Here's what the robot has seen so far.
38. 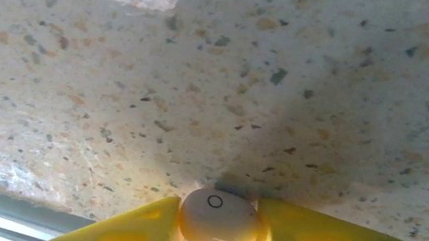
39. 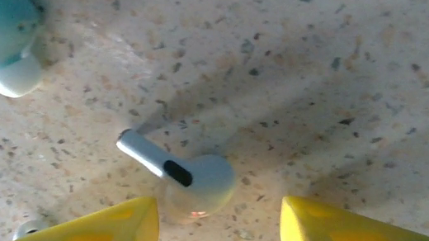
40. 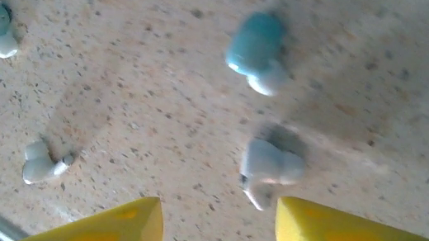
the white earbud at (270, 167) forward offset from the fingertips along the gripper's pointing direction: 0.03 meters
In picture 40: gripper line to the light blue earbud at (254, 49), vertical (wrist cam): Up by 0.04 meters
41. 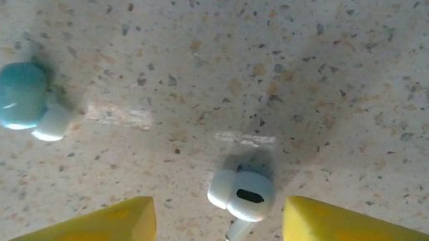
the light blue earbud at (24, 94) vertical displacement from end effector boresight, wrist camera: Up by 0.03 meters
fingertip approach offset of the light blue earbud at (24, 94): 0.02 meters
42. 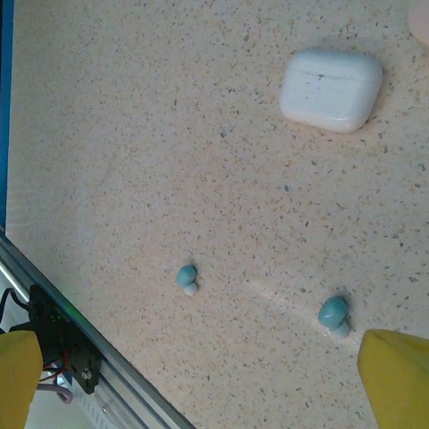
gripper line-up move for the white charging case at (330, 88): Right by 0.08 meters, then up by 0.05 meters
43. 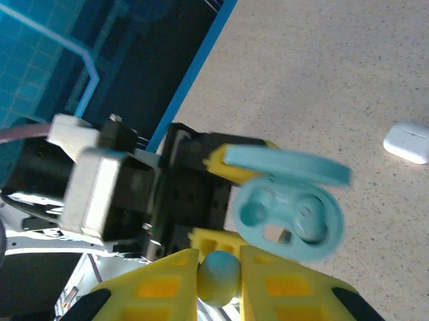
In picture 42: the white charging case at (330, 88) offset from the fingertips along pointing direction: 0.15 meters
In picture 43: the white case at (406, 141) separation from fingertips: 0.34 meters
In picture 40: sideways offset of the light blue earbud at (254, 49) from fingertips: Right by 0.01 meters
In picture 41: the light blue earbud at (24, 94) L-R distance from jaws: Left by 0.06 meters
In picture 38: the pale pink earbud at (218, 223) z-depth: 0.08 meters
